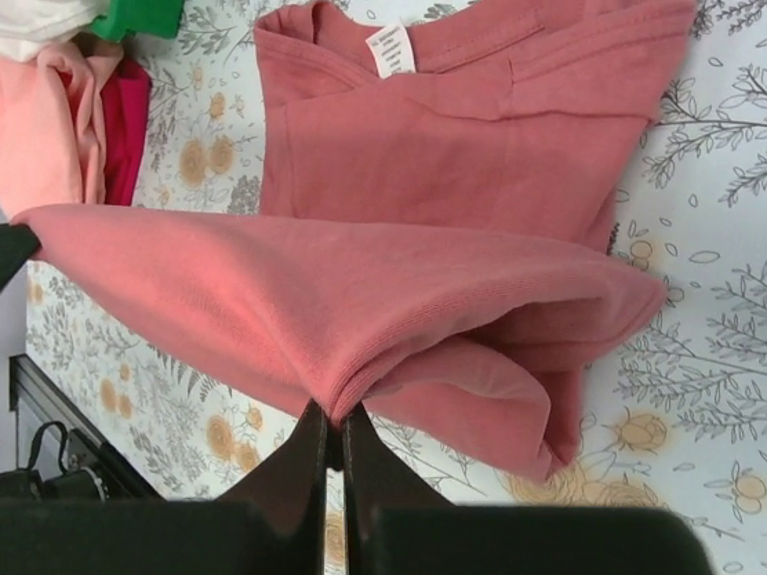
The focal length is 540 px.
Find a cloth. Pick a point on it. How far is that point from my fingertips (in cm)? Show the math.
Where the fingertips would meet: at (337, 405), depth ≈ 14.9 cm
Cloth: at (126, 91), depth ≈ 48.2 cm
Ahead = object depth - fingertip depth = 48.2 - 14.9 = 33.3 cm
Right of the fingertips ≈ -19.3 cm
Down from the fingertips ≈ -23.8 cm
Total distance = √(ahead² + right² + down²) = √(33.3² + (-19.3)² + (-23.8)²) = 45.3 cm
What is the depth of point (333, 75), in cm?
33.2
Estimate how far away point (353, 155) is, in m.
0.33
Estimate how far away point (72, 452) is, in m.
0.70
